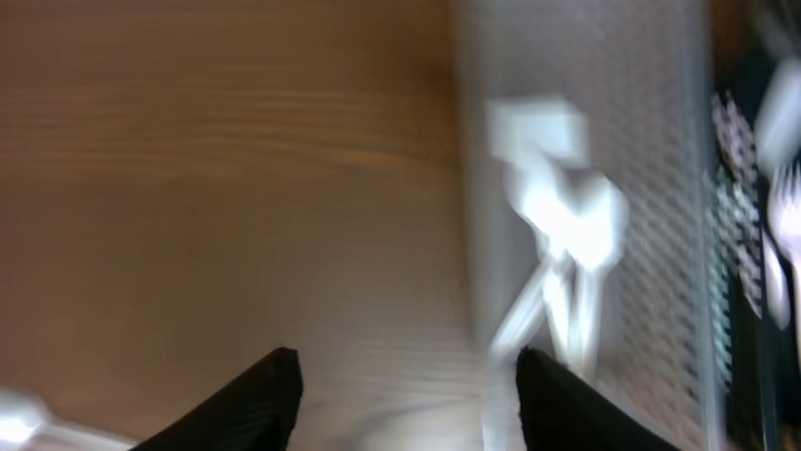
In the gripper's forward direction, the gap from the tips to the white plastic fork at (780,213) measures 21.3 centimeters.
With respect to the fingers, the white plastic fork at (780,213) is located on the right.
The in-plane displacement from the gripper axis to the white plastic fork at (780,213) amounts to 29.0 centimeters right and 5.5 centimeters down.
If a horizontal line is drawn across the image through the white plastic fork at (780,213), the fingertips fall below it.
